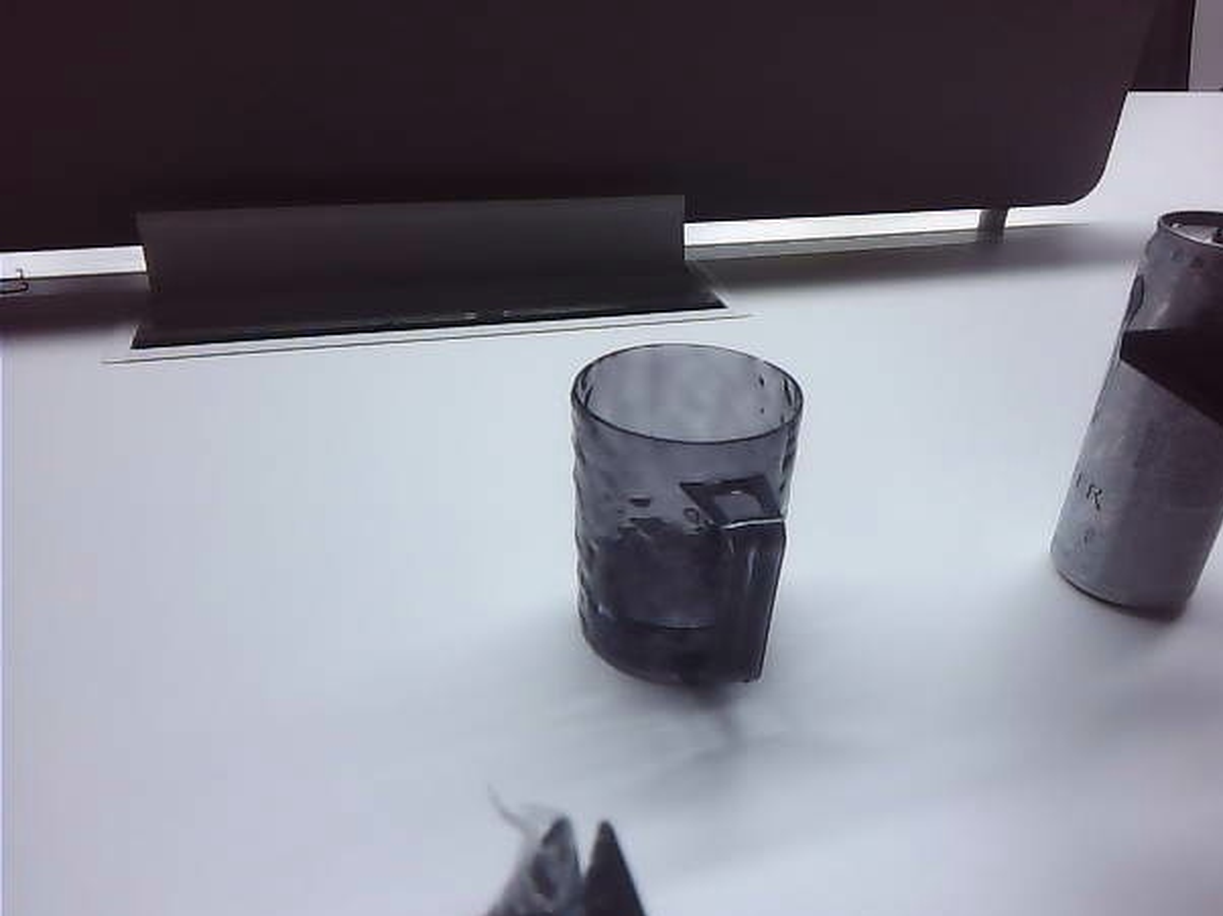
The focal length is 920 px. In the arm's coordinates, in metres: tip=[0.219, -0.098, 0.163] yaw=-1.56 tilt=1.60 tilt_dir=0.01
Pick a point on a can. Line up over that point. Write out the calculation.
Can: at (1159, 472)
Going straight down, the gripper lands: below the image
Offset right in the image ≈ 0.188 m
Offset up in the image ≈ 0.241 m
Image right, in the arm's axes = (cos(yaw), sin(yaw)) = (cos(-1.56), sin(-1.56)) = (0.011, -1.000)
Image up, in the arm's axes = (-sin(yaw), cos(yaw)) = (1.000, 0.011)
Move = offset right · image right + offset up · image up = 0.188 · (0.011, -1.000) + 0.241 · (1.000, 0.011) = (0.243, -0.185) m
Goal = tip + move = (0.219, -0.098) + (0.243, -0.185) = (0.462, -0.283) m
Distance to move = √(0.243² + (-0.185)²) = 0.305 m
Lined up before moving (within 0.02 m)? 0.305 ≥ 0.02, so no
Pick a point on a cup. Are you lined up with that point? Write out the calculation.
Cup: at (679, 502)
Going straight down, the gripper lands: below the image
Offset right in the image ≈ 0.011 m
Offset up in the image ≈ 0.182 m
Image right, in the arm's axes = (cos(yaw), sin(yaw)) = (cos(-1.56), sin(-1.56)) = (0.011, -1.000)
Image up, in the arm's axes = (-sin(yaw), cos(yaw)) = (1.000, 0.011)
Move = offset right · image right + offset up · image up = 0.011 · (0.011, -1.000) + 0.182 · (1.000, 0.011) = (0.182, -0.009) m
Goal = tip + move = (0.219, -0.098) + (0.182, -0.009) = (0.401, -0.107) m
Distance to move = √(0.182² + (-0.009)²) = 0.182 m
Lined up (within 0.02 m)? 0.182 ≥ 0.02, so no
